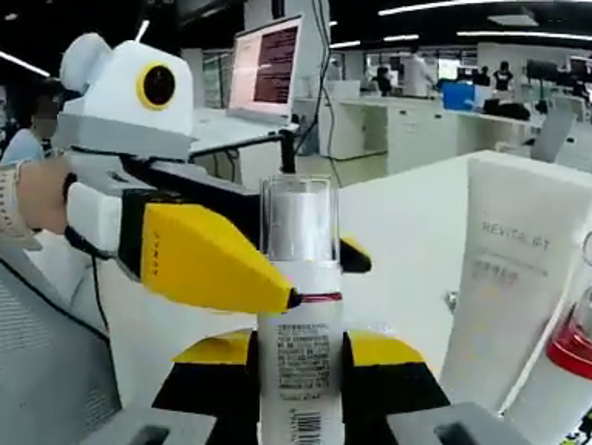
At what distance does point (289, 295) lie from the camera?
0.09 meters

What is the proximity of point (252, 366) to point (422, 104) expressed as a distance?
314.2cm

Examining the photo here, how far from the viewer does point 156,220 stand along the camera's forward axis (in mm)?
97

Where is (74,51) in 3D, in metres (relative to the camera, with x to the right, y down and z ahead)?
(-0.127, -0.093, 0.135)

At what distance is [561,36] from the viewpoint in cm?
324.3

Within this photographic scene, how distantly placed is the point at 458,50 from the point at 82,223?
6017 millimetres

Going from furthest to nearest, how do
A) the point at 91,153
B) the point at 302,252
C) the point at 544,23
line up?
the point at 544,23 > the point at 91,153 > the point at 302,252

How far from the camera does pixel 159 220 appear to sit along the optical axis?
9.6cm

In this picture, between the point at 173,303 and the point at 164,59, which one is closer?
the point at 164,59

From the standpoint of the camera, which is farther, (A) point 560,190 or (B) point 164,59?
(B) point 164,59

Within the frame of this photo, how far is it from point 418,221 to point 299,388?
45.8 centimetres

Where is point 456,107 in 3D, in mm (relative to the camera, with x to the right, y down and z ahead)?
(1336, -929, 2356)

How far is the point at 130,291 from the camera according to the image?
36.6 cm

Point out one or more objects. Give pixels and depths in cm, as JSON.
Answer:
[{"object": "white bottle", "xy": [300, 374], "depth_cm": 9.9}]

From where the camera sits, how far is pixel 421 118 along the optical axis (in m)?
2.55

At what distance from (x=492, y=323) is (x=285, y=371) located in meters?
0.10

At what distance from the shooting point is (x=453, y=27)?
432.7 cm

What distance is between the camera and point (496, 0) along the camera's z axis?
10.476 feet
